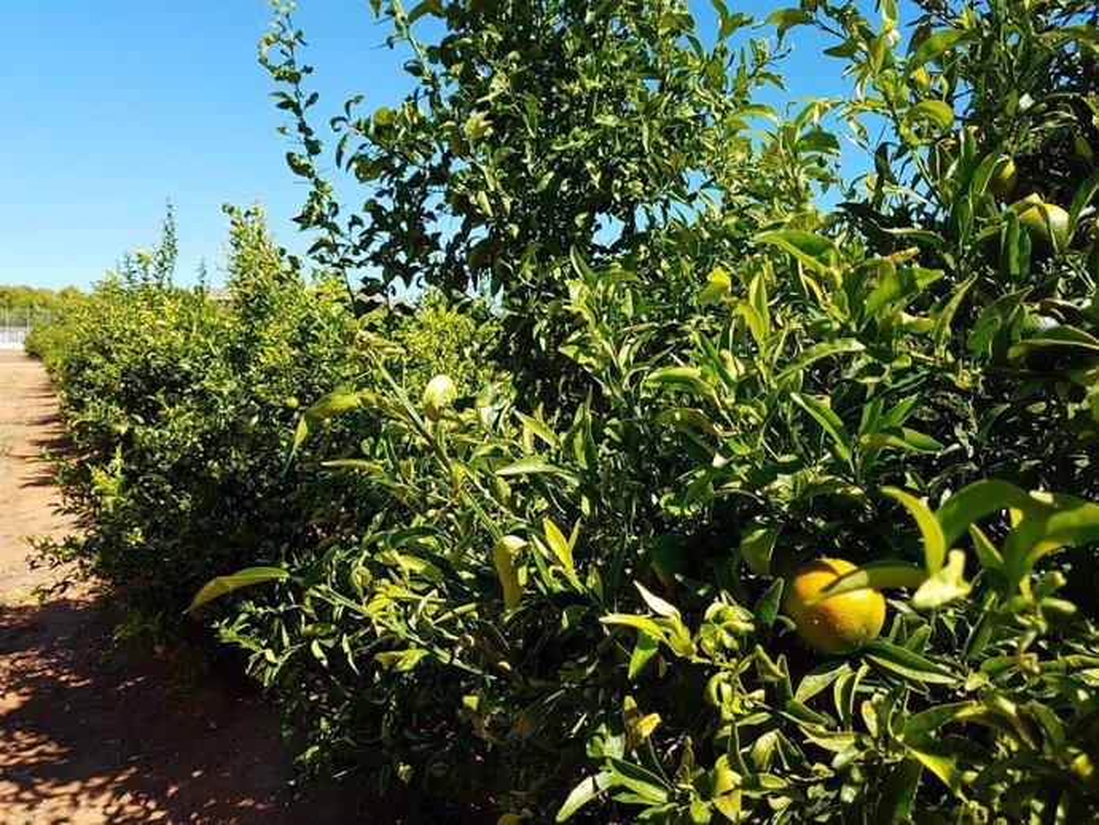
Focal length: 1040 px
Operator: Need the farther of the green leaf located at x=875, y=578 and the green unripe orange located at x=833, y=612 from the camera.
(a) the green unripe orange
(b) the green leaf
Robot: (a)
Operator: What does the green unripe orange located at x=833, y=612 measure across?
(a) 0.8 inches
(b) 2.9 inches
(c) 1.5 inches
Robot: (b)
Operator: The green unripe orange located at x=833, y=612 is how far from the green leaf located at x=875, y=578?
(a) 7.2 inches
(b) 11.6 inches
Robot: (a)
